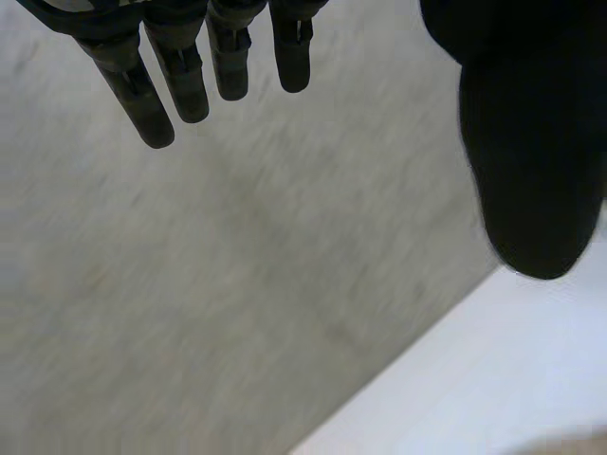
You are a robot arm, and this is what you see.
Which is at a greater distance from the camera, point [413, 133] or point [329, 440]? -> point [413, 133]
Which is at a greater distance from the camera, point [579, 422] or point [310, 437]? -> point [310, 437]
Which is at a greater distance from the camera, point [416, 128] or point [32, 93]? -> point [416, 128]
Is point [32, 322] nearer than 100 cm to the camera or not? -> yes
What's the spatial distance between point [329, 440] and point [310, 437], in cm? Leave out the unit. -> 5.6
